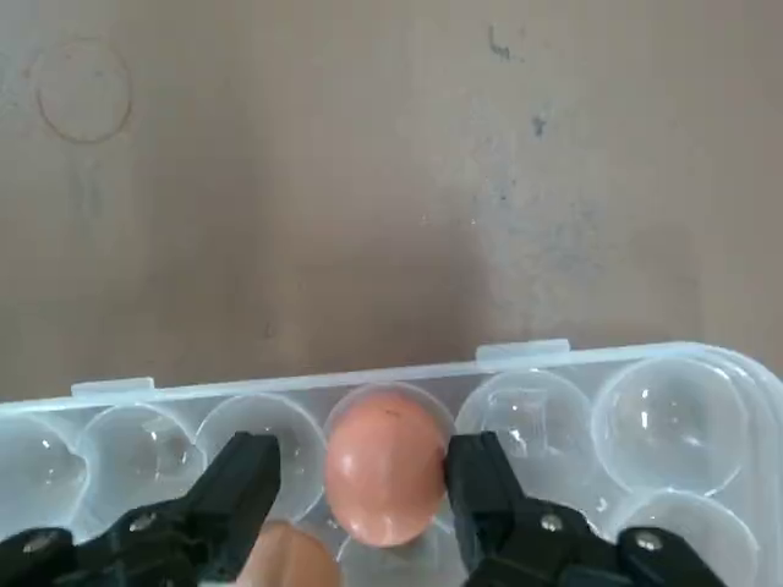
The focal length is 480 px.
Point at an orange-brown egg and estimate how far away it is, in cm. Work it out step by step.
Position in the image: (385, 462)
Opposite edges: (388, 384), (388, 548)
Size in pixels = 548 - 384 = 164 px
Physical size ≈ 5.0 cm
Depth = focal length · physical size / size in pixels = 480 · 5.0 / 164 = 14.6 cm
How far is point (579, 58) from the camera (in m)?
0.180
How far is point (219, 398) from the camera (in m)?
0.169
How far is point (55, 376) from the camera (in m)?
0.205
